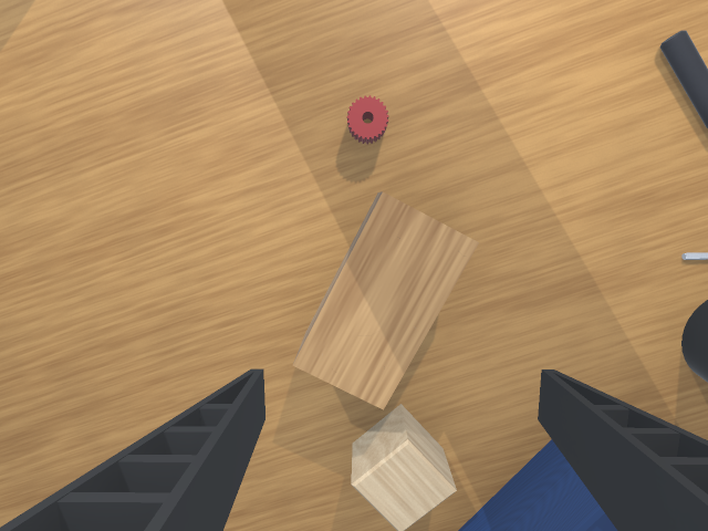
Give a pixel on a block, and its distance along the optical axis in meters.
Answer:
(383, 300), 0.190 meters

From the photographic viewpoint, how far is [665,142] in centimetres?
22.3

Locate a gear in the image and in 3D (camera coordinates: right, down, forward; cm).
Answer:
(367, 112), at (0.7, -7.7, 20.6)

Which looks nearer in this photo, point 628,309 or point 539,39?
point 539,39

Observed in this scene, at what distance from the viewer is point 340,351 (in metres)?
0.194

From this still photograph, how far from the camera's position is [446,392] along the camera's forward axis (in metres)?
0.250

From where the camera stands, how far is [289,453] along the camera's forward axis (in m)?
0.258

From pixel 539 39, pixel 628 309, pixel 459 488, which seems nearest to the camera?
pixel 539 39

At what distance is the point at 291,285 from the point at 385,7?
0.158 m

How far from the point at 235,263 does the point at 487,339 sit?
154mm

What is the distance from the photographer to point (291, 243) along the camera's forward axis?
0.774 ft

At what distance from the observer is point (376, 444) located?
23.3cm

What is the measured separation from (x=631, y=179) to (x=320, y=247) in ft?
0.578

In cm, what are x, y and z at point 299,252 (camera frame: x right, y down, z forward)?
(-3.2, -0.7, 23.7)

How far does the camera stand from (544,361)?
0.804 ft

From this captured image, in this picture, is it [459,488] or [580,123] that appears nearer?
[580,123]

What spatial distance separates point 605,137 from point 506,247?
78 mm

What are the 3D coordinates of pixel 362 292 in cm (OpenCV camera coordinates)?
(0.4, 1.2, 18.9)

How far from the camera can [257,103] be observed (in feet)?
0.732
